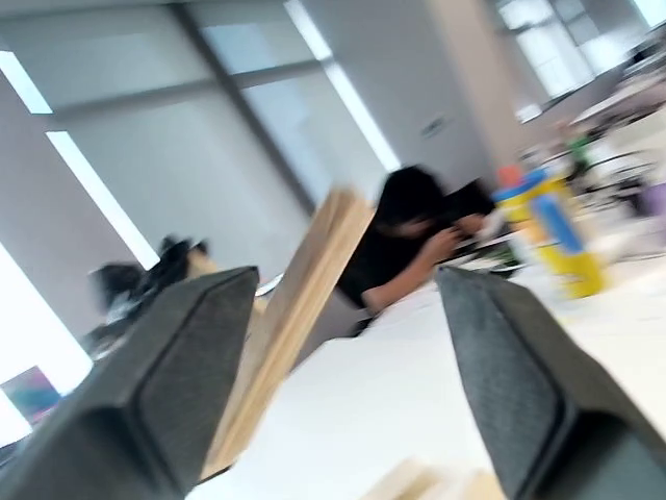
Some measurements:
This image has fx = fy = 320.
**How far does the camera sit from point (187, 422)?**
6.6 cm from the camera.

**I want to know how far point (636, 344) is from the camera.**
Around 36.5 cm.

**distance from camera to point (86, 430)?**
The depth is 4.9 cm.

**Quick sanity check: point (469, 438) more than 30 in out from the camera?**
Nope.

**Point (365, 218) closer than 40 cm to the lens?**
Yep.

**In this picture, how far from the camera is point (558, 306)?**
It's roughly 51.9 cm from the lens.

